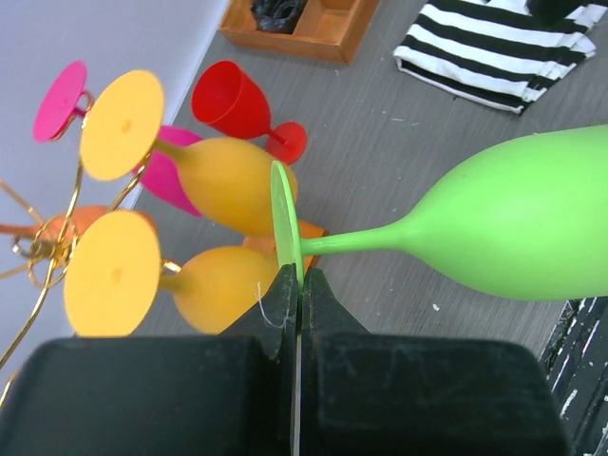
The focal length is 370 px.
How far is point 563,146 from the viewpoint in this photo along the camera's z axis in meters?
0.140

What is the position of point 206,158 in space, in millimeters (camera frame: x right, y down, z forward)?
(-76, -56, 289)

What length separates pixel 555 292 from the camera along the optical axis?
0.469 ft

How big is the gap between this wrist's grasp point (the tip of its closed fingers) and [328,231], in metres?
0.380

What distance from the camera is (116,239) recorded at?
0.212m

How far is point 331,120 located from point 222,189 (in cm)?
31.9

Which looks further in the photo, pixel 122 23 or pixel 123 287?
pixel 122 23

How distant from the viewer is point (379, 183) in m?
0.510

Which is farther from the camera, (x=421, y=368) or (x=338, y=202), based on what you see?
(x=338, y=202)

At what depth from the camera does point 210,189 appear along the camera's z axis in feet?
0.967

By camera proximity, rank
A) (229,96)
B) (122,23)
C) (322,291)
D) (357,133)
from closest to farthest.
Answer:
(322,291), (229,96), (357,133), (122,23)

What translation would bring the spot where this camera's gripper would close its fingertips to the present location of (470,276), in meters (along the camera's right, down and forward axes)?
(0.072, 0.003, 0.006)

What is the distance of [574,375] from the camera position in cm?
37.1

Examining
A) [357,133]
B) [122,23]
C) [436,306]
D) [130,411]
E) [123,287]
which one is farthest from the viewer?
[122,23]

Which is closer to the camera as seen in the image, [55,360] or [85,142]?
[55,360]

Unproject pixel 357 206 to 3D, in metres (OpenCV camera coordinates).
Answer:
(0.074, -0.032, 0.518)

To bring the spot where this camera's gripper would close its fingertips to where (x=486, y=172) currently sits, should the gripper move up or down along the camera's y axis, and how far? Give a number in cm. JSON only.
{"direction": "up", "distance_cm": 4.0}

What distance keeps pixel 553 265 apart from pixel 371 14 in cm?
55.5

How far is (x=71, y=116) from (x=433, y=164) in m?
0.400

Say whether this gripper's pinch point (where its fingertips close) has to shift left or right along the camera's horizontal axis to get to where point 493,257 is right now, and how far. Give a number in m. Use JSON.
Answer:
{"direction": "right", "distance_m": 0.076}

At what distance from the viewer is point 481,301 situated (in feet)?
1.391

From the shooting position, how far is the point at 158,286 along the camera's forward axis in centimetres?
19.3

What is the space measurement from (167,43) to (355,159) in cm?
44.6

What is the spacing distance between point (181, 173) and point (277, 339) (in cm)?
24.0

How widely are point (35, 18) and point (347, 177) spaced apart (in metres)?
0.508

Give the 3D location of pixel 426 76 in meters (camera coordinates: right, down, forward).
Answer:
(0.166, -0.209, 0.504)

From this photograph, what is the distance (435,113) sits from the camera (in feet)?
1.619
